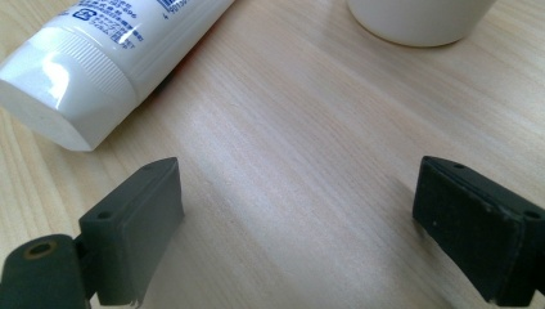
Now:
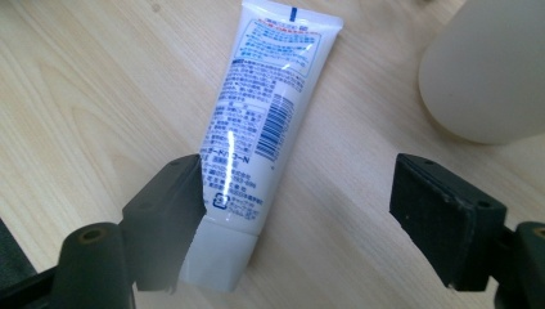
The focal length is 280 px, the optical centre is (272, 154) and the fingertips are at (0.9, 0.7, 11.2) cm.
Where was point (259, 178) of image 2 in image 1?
[143, 14]
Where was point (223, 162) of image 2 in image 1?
out of view
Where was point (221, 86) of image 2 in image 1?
out of view
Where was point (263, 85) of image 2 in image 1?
out of view
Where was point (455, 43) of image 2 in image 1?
out of view
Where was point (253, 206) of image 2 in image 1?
[126, 33]
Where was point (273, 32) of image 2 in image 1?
out of view
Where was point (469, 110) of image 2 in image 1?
out of view
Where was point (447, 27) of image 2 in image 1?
out of view
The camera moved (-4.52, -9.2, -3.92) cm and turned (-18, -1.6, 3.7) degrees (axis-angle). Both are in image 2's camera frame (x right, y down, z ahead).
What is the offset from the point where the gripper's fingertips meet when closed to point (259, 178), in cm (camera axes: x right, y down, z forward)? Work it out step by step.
In image 1: (143, 14)
Lens distortion: small
Without the rotation = (143, 14) rotated by (18, 1.6, -3.7) degrees = (108, -106)
Parallax in y = -106 - 178 = -284 px
Pixels from centre = -106 - 154 = -260 px
Depth = (focal length * move down - pixels from centre * move ahead) / parallax = (280 * (-9.2) - (-260) * (-3.92)) / (-284) = (-2576 - 1019.2) / (-284) = -3595.2 / (-284) = 12.7 cm
Right of the camera = (x - centre x) * depth / focal length = (259 - 272) * 12.7 / 280 = -0.6 cm
Down from the camera = (y - centre y) * depth / focal length = (178 - 154) * 12.7 / 280 = 1.1 cm
From the fingertips = (right, down, depth) - fingertips = (-0.6, 1.1, 12.7) - (0.9, 0.7, 11.2) = (-1.5, 0.4, 1.5) cm
Between the fingers? maybe
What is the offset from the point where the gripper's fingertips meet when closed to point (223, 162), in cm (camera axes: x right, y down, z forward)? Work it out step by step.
In image 1: out of view, so can't triangulate
Depth ~ 12.4 cm
Right of the camera = (x - centre x) * depth / focal length = (223 - 272) * 12.4 / 280 = -2.2 cm
Down from the camera = (y - centre y) * depth / focal length = (162 - 154) * 12.4 / 280 = 0.4 cm
From the fingertips = (right, down, depth) - fingertips = (-2.2, 0.4, 12.4) - (0.9, 0.7, 11.2) = (-3.1, -0.3, 1.2) cm
Between the fingers? maybe
